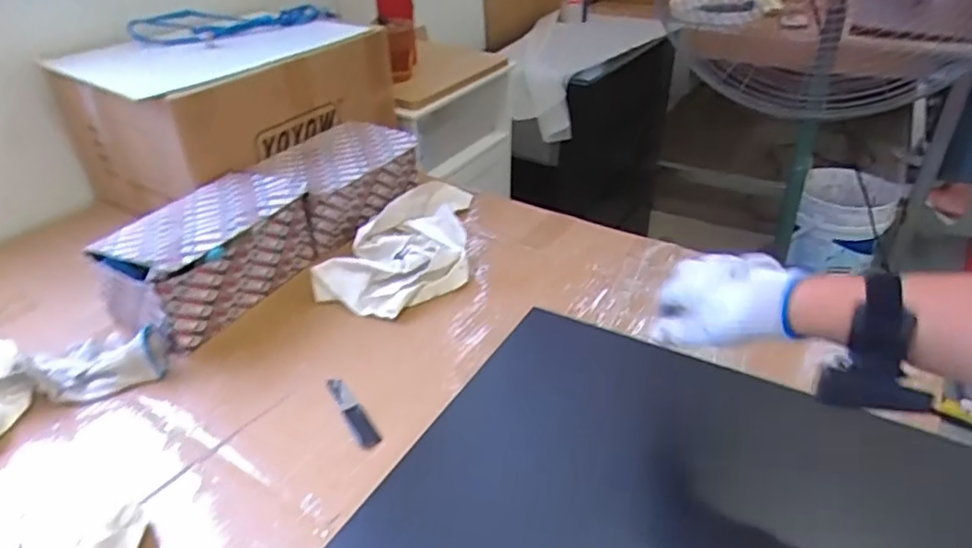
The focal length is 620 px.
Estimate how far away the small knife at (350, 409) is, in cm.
66.1
